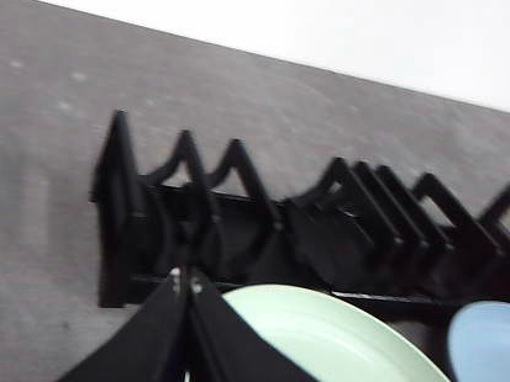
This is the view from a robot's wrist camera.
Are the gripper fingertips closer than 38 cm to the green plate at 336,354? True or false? true
